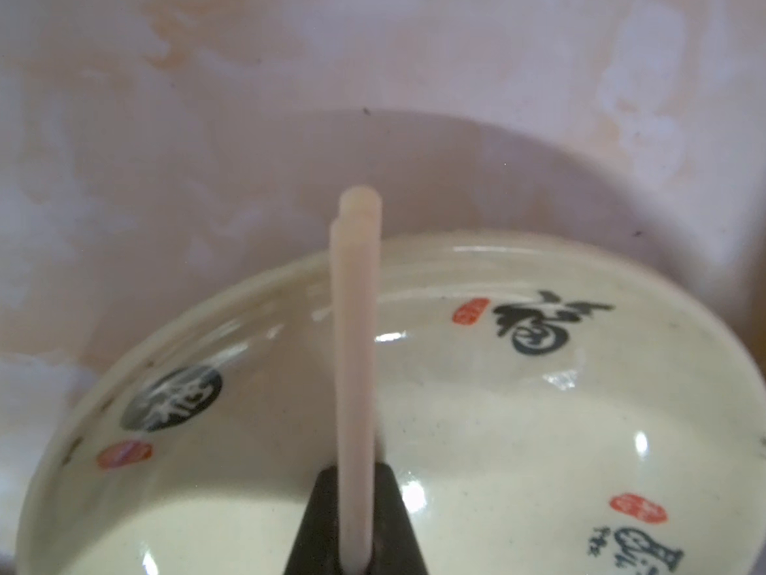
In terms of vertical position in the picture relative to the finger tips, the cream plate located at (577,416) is further up.
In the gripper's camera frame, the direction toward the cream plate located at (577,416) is up.
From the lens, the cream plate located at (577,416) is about 9.4 cm away.
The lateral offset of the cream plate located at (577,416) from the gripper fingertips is 4.9 cm to the right.
